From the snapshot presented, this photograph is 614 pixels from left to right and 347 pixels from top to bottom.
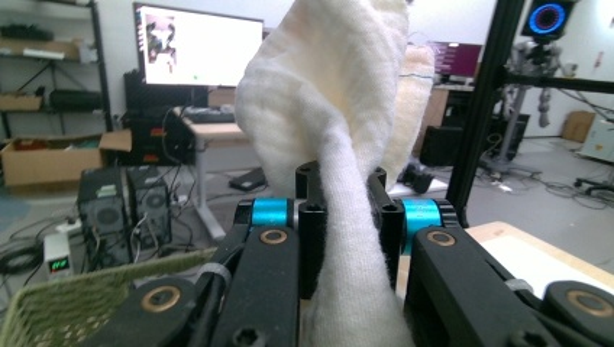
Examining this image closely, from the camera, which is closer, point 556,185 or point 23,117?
point 23,117

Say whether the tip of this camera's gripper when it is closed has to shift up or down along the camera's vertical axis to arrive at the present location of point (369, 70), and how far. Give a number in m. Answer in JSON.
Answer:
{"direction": "up", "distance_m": 0.051}

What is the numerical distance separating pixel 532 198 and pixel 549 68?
1.910 m

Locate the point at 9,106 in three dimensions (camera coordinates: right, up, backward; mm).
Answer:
(-2125, 481, -2229)

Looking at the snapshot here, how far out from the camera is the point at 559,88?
114.3 centimetres

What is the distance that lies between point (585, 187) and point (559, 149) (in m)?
1.938

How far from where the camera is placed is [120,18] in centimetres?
250.5

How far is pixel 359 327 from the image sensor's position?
0.071 metres

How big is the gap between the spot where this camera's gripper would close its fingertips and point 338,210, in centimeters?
2.6

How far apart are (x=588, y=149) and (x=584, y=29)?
64.60 inches

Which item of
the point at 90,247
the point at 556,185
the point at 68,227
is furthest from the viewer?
the point at 556,185

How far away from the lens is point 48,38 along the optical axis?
2302mm

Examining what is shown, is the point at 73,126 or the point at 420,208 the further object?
the point at 73,126

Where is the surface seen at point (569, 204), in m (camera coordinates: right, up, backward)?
(2.234, -0.265, -2.652)

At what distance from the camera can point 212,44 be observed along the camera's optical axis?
1.580 m

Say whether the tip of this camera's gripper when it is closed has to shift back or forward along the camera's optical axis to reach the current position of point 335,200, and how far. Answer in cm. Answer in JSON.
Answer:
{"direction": "back", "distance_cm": 2.3}

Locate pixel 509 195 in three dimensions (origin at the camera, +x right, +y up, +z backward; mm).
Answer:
(1753, -195, -2714)

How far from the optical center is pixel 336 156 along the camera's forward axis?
4.19 inches

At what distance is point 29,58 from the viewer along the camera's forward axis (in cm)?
232.5

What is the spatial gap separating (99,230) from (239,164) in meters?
0.859

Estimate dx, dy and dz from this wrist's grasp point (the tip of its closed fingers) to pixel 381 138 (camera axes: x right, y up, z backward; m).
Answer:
(0.021, 0.022, -0.016)

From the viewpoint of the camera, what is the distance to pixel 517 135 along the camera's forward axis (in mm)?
3789

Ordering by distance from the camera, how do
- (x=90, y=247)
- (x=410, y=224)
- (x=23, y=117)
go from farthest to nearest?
1. (x=23, y=117)
2. (x=90, y=247)
3. (x=410, y=224)

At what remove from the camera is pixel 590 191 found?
2915mm

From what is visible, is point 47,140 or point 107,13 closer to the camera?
point 47,140

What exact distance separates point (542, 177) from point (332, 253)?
13.283 feet

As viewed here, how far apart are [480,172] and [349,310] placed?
3546mm
